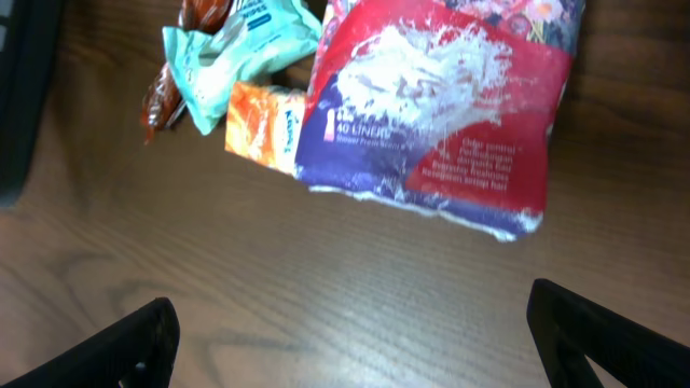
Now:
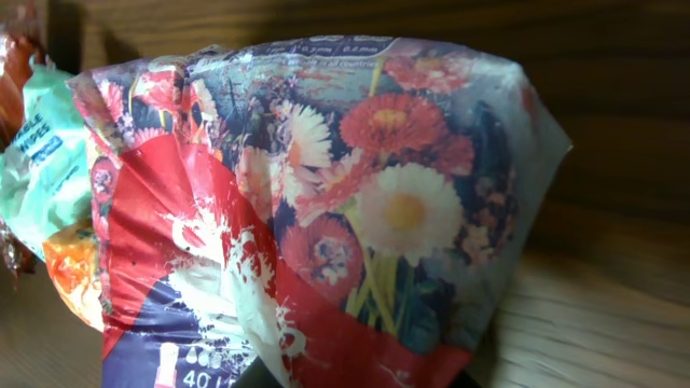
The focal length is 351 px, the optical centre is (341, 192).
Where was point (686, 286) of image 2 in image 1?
[654, 117]
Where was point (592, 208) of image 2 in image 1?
[612, 81]
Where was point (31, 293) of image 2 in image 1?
[131, 165]
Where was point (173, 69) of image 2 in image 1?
out of view
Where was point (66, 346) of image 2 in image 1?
[159, 208]
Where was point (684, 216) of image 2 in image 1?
[656, 84]
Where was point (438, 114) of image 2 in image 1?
out of view
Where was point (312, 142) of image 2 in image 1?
out of view
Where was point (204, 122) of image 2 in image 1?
out of view
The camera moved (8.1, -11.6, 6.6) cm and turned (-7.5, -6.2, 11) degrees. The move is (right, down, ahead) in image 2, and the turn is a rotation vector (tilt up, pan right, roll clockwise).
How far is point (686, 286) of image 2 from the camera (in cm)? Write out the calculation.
In image 1: (654, 117)
Lens distortion: small
With the camera's turn undone = (654, 117) rotated by (7.5, 6.2, -11) degrees = (720, -18)
Parallax in y = -18 − 286 = -304 px
Pixels from centre = -18 − 192 = -210 px
Depth = (focal length × move down − pixels from centre × move ahead) / parallax = (351 × (-11.6) − (-210) × 6.6) / (-304) = (-4071.6 − (-1386)) / (-304) = -2685.6 / (-304) = 8.8 cm
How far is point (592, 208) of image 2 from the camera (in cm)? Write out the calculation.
In image 1: (612, 81)
Lens distortion: small
With the camera's turn undone = (612, 81) rotated by (7.5, 6.2, -11) degrees = (663, -49)
Parallax in y = -49 − 208 = -257 px
Pixels from centre = -49 − 192 = -241 px
Depth = (focal length × move down − pixels from centre × move ahead) / parallax = (351 × (-11.6) − (-241) × 6.6) / (-257) = (-4071.6 − (-1590.6)) / (-257) = -2481 / (-257) = 9.7 cm
